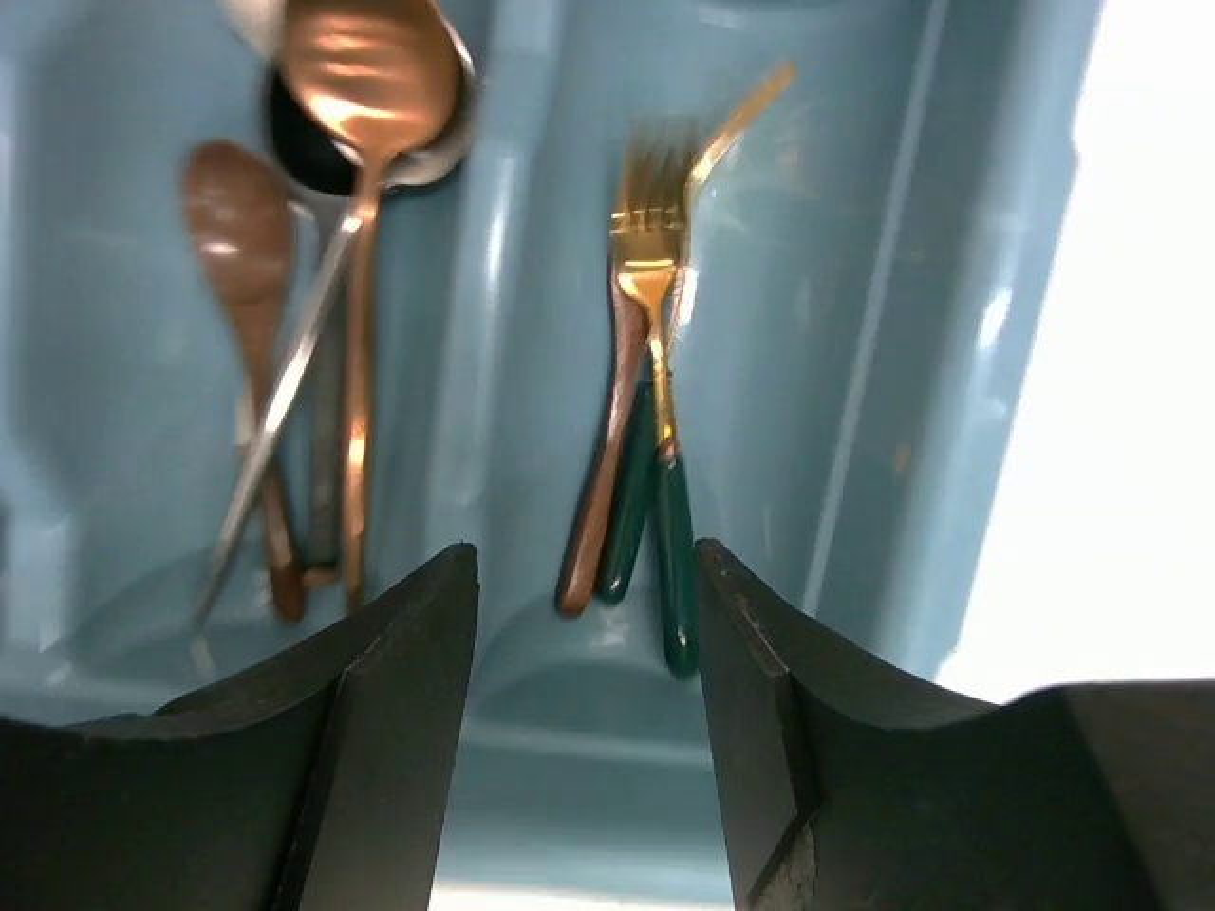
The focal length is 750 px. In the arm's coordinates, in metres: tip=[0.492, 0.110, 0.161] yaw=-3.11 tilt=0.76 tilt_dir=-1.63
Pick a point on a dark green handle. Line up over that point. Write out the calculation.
Dark green handle: at (638, 469)
Where the gripper would land: (570, 477)
Offset right in the image ≈ 0.023 m
Offset up in the image ≈ 0.002 m
Image right, in the arm's axes = (cos(yaw), sin(yaw)) = (cos(-3.11), sin(-3.11)) = (-1.000, -0.032)
Image up, in the arm's axes = (-sin(yaw), cos(yaw)) = (0.032, -1.000)
Move = offset right × image right + offset up × image up = 0.023 × (-1.000, -0.032) + 0.002 × (0.032, -1.000) = (-0.023, -0.003) m
Target = tip + move = (0.492, 0.110) + (-0.023, -0.003) = (0.469, 0.107) m
Length of the move = √((-0.023)² + (-0.003)²) = 0.023 m
Lined up already (within 0.02 m)? 0.023 ≥ 0.02, so no
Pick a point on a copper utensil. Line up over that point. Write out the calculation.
Copper utensil: at (234, 198)
Where the gripper would land: (570, 477)
Offset right in the image ≈ -0.098 m
Offset up in the image ≈ 0.089 m
Image right, in the arm's axes = (cos(yaw), sin(yaw)) = (cos(-3.11), sin(-3.11)) = (-1.000, -0.032)
Image up, in the arm's axes = (-sin(yaw), cos(yaw)) = (0.032, -1.000)
Move = offset right × image right + offset up × image up = -0.098 × (-1.000, -0.032) + 0.089 × (0.032, -1.000) = (0.101, -0.086) m
Target = tip + move = (0.492, 0.110) + (0.101, -0.086) = (0.593, 0.024) m
Length of the move = √(0.101² + (-0.086)²) = 0.133 m
Lined up already (within 0.02 m)? 0.133 ≥ 0.02, so no
